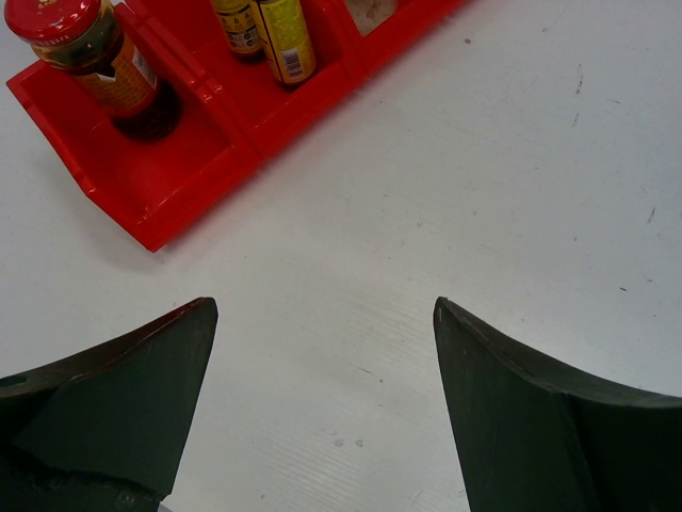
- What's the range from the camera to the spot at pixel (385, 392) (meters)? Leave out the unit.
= 0.32
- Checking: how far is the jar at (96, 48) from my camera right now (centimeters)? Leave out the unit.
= 30
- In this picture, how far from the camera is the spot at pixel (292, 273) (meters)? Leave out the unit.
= 0.35
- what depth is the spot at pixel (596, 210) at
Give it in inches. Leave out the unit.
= 13
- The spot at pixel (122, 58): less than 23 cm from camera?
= No
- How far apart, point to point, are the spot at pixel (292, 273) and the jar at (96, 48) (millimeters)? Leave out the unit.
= 221
